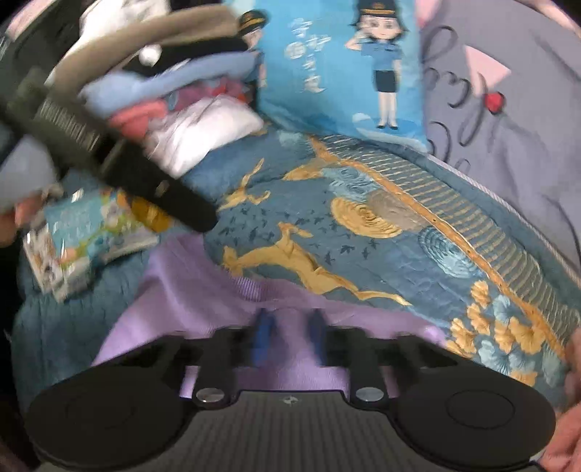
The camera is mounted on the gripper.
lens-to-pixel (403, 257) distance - 0.287 meters
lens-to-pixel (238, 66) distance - 0.385 meters
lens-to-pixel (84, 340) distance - 0.191 meters
